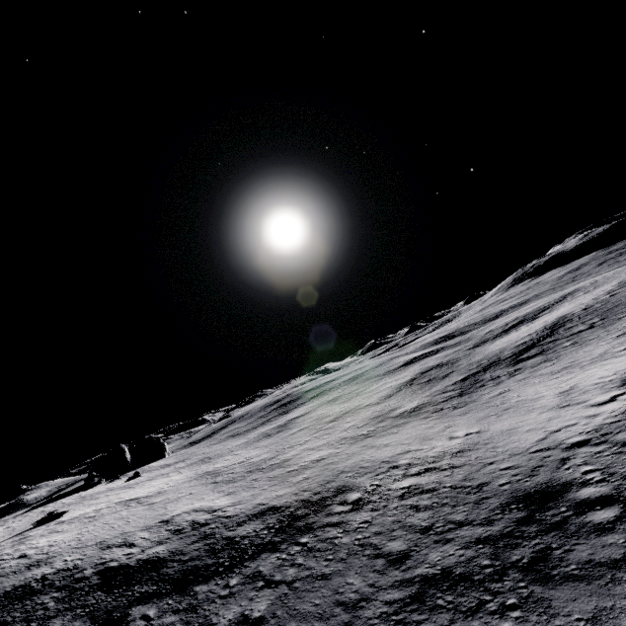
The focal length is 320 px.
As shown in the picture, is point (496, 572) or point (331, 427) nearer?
point (496, 572)

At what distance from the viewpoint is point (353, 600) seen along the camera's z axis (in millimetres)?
12442

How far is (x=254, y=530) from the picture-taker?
21.2 meters

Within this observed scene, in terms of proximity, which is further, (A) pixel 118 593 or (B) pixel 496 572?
(A) pixel 118 593

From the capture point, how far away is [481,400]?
28542 millimetres

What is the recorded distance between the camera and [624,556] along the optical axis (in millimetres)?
9350

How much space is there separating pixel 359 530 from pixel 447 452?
26.7 ft

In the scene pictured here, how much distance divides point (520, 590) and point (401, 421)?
22597mm

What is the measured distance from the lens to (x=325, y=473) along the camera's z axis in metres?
26.4

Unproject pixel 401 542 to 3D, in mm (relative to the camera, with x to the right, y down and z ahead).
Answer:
(4083, 10647, 14478)

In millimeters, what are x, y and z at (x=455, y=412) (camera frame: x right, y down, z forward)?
(12828, 9030, 28263)

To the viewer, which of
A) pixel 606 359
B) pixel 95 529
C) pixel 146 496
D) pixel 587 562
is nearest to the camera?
pixel 587 562

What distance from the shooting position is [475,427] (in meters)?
23.1

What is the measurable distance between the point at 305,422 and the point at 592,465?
1875 inches

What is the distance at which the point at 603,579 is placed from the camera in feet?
29.7

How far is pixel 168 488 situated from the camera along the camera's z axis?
40.3 meters

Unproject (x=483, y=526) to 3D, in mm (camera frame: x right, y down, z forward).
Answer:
(7154, 9025, 13166)

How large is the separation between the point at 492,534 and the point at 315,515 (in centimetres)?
1109

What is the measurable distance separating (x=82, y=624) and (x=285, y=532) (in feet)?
37.9

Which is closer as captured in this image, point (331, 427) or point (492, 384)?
point (492, 384)

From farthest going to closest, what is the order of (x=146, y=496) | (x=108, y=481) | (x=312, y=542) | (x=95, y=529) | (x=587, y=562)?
(x=108, y=481)
(x=146, y=496)
(x=95, y=529)
(x=312, y=542)
(x=587, y=562)

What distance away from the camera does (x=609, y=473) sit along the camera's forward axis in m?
12.7

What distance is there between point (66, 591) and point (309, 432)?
29420 millimetres
